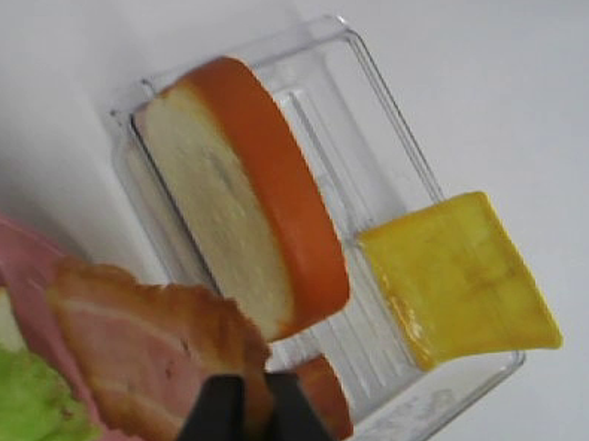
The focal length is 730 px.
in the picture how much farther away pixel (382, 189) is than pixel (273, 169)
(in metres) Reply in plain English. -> Around 0.188 metres deeper.
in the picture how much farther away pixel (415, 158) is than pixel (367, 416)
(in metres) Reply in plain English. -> Around 0.056 metres deeper.
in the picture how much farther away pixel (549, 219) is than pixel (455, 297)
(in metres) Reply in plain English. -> Around 0.094 metres deeper.
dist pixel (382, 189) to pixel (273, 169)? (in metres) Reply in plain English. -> Straight line: 0.195 metres.
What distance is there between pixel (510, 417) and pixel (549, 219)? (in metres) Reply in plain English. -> Best guess: 0.125 metres.
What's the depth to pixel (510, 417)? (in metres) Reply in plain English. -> It's 0.413 metres away.
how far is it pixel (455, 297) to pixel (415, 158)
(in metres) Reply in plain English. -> Best guess: 0.092 metres.
